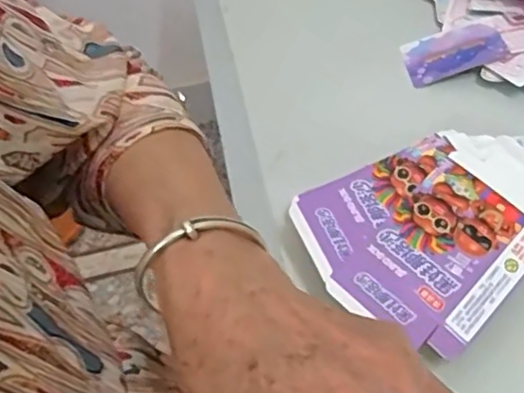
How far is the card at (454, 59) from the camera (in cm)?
56.2
